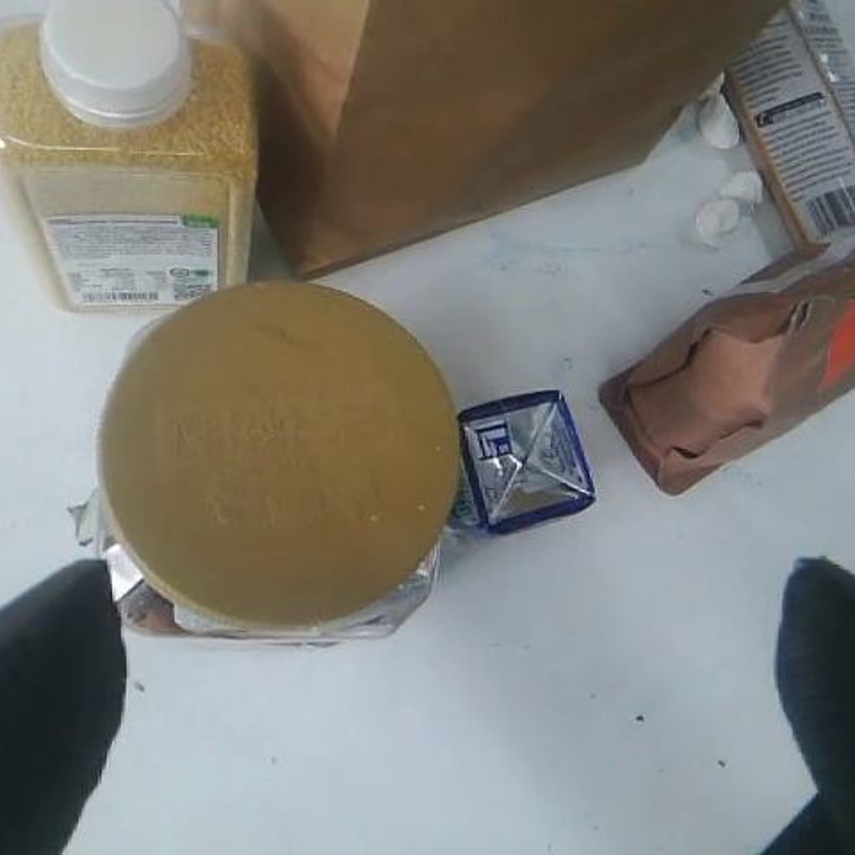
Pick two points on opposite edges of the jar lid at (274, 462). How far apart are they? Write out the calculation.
Real size ≈ 9.0 cm
Edges: (98, 459), (458, 466)
Size in pixels = √((458 − 98)² + (466 − 459)²) = 360 px
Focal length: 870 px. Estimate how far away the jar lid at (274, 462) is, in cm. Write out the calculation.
Depth = focal length × real size ÷ size in pixels = 870 × 9.0 ÷ 360 = 21.8 cm
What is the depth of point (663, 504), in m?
0.426
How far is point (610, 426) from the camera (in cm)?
43.3
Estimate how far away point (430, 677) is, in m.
0.374
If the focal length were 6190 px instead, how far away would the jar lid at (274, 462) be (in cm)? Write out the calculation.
Depth = focal length × real size ÷ size in pixels = 6190 × 9.0 ÷ 360 = 154.8 cm
